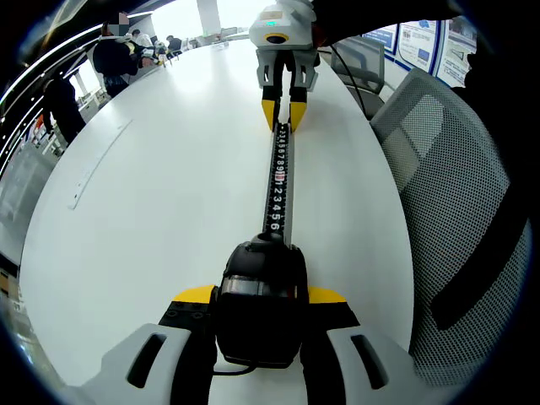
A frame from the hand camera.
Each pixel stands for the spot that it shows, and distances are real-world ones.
the point at (140, 107) / the point at (316, 167) distance:
58 centimetres
the point at (148, 307) distance to camera:
14 centimetres
direct distance the point at (218, 106)–the point at (148, 307):
37 centimetres
distance from the point at (121, 229) to the point at (182, 256):
12 centimetres
the point at (218, 106) distance to camera:
33 centimetres
lens-to-point at (219, 189) distance:
21 centimetres
